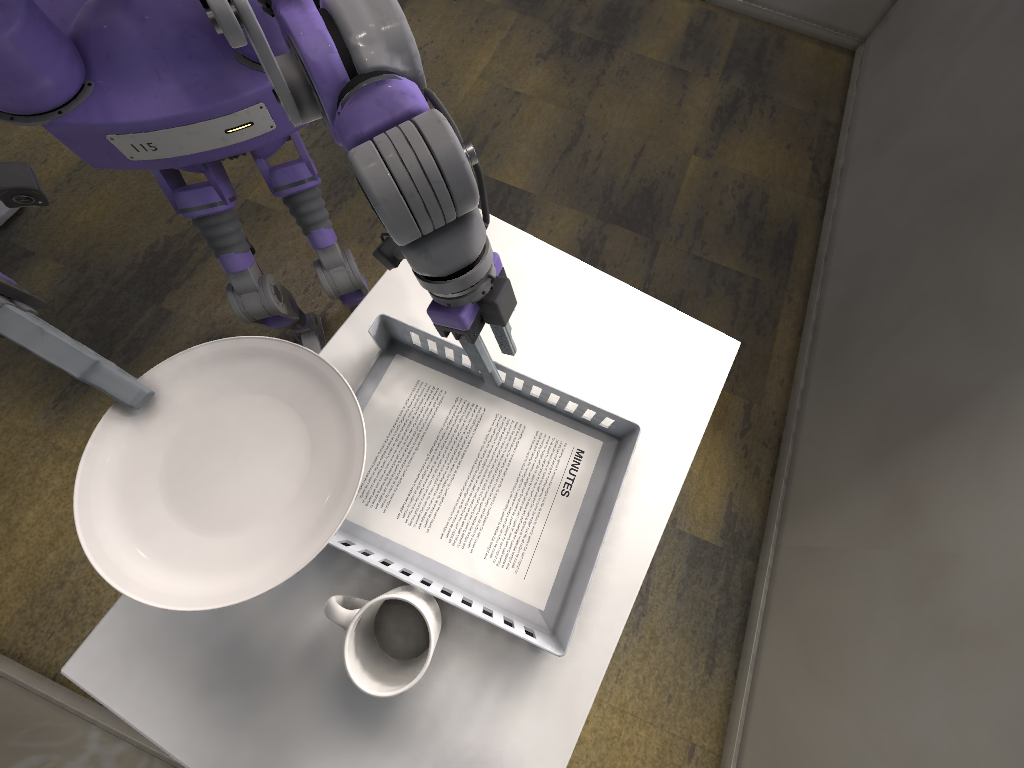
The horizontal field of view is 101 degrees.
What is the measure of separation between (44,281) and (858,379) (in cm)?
257.5

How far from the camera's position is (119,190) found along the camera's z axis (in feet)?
5.073

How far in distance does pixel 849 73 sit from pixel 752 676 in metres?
2.662

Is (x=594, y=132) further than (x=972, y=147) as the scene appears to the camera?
Yes

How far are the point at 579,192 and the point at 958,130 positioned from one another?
3.649 feet

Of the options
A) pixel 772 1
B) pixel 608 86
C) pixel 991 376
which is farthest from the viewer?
pixel 772 1

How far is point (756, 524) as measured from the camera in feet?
4.231

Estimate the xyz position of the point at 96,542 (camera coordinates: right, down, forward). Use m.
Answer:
(-0.282, 0.108, 0.284)

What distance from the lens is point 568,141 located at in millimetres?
1770

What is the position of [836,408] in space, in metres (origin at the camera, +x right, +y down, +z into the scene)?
(0.939, 0.071, 1.212)

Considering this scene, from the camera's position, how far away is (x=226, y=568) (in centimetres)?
29.1

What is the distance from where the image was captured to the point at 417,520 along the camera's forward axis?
494mm

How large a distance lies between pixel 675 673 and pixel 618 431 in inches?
39.60

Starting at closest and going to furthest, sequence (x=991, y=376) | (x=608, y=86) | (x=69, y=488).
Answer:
1. (x=991, y=376)
2. (x=69, y=488)
3. (x=608, y=86)

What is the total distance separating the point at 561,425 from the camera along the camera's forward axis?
0.544 meters

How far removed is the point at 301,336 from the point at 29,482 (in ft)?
2.759

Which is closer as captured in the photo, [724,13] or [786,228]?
[786,228]

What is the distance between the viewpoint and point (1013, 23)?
1.148 meters

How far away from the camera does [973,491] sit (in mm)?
773

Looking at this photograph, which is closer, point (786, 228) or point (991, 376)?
point (991, 376)

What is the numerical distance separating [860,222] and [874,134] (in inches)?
18.10

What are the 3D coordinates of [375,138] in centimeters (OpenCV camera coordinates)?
(-8.8, -15.9, 27.1)

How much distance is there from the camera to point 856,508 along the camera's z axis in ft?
3.302
